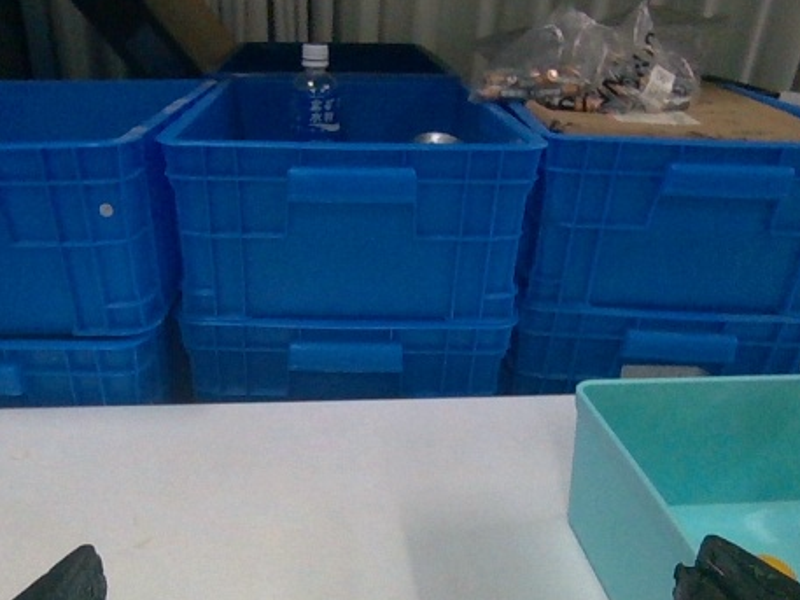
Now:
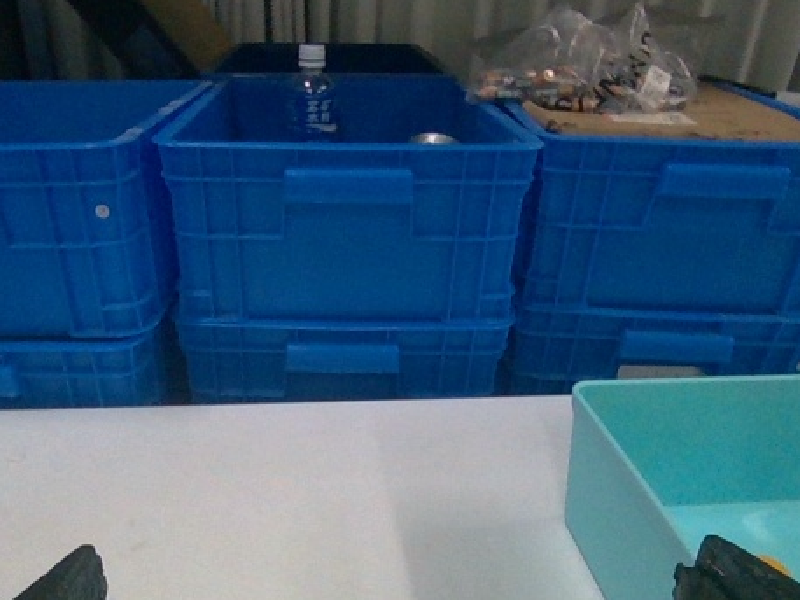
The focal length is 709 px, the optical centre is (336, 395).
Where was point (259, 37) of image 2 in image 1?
[262, 36]
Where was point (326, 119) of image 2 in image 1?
[329, 119]
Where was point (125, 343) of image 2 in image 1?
[128, 342]
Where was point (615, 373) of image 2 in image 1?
[618, 373]
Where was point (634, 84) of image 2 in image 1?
[638, 84]
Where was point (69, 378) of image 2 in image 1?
[72, 377]
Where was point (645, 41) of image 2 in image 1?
[648, 40]
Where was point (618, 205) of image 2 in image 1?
[622, 205]
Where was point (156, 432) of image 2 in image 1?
[159, 431]
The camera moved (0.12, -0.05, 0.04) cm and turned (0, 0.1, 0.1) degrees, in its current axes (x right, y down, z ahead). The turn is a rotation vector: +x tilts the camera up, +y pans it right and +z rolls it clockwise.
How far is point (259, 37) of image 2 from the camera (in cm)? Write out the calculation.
Same point in image 1: (262, 36)
Lens distortion: small
Corrected for the turn = (262, 36) rotated by (0, -0.1, -0.1) degrees = (260, 36)
Parallax in x = 260 - 259 = 1 px, too small to triangulate
Estimated depth ≈ 181.9 cm
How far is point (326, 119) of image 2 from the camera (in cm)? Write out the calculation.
Same point in image 1: (329, 119)
Lens distortion: small
Corrected for the turn = (329, 119) rotated by (0, -0.1, -0.1) degrees = (327, 119)
Parallax in x = 327 - 326 = 1 px, too small to triangulate
Estimated depth ≈ 85.4 cm
